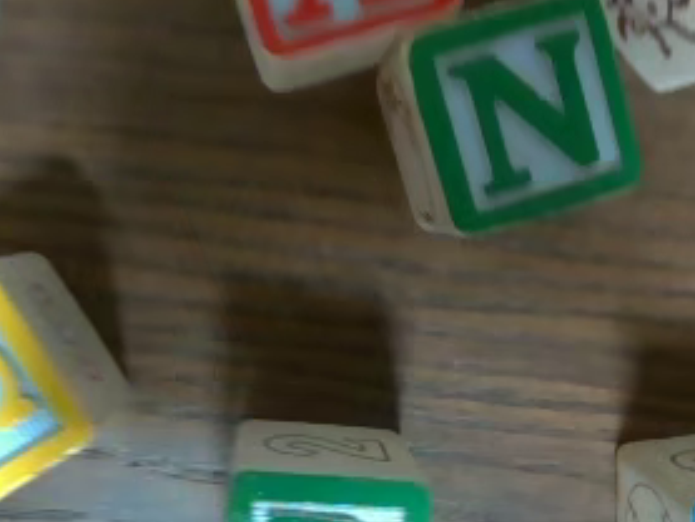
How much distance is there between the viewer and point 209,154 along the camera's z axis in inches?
5.66

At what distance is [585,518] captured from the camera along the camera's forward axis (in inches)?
6.08

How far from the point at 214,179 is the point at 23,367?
0.157ft

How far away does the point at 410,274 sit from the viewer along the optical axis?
0.487ft

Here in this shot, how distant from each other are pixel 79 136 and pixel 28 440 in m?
0.054

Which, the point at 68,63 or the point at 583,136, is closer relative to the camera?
the point at 583,136

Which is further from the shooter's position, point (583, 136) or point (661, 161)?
point (661, 161)

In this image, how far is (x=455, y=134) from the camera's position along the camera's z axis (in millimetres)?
117

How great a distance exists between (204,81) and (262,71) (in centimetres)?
1.5

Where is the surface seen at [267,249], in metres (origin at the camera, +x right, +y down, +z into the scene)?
(-0.014, -0.002, 0.146)

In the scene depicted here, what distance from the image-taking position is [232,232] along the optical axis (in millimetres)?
145

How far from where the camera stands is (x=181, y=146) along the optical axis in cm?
14.3

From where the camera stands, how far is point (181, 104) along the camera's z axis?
0.469ft

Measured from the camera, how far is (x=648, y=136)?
5.95 inches

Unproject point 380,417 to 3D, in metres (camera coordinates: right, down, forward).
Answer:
(0.006, 0.029, 0.149)

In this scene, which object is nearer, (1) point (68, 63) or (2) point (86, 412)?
(2) point (86, 412)

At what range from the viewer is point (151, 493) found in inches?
5.76

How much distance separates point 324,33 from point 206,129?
37 millimetres

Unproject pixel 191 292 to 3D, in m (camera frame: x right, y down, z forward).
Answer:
(-0.028, 0.006, 0.145)

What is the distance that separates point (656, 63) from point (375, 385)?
0.244 ft
